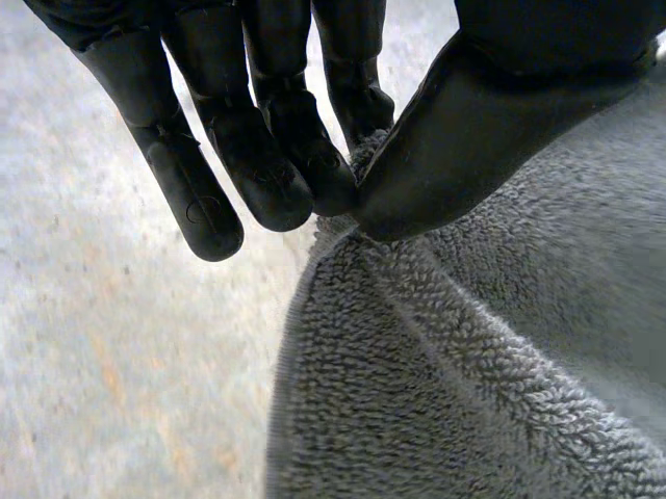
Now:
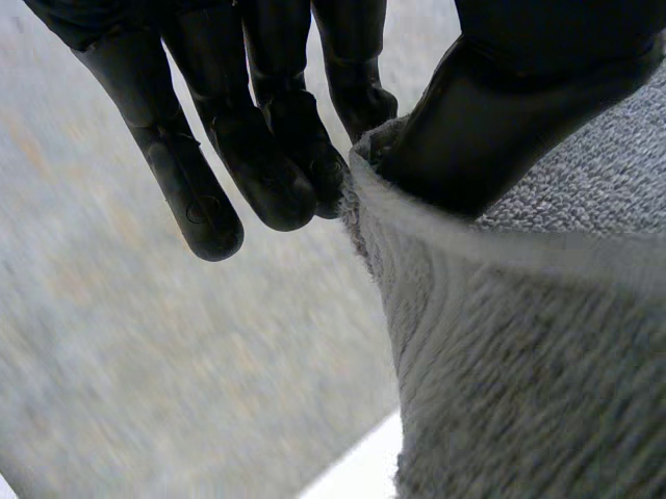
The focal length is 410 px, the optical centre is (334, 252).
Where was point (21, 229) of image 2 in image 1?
[87, 459]
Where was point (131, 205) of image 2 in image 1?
[189, 435]
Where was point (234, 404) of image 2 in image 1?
out of view
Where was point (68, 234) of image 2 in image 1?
[127, 465]
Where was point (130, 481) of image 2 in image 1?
out of view
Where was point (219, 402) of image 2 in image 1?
out of view
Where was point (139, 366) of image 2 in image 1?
out of view
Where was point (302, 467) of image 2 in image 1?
out of view
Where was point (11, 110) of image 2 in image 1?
[105, 344]
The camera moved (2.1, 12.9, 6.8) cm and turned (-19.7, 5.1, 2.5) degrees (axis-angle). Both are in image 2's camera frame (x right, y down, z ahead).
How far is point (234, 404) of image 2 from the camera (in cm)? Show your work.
In image 1: out of view, so can't triangulate
Depth by eye: about 55.9 cm
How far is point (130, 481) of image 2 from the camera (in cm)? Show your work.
In image 1: out of view, so can't triangulate
Depth by eye: about 51.3 cm
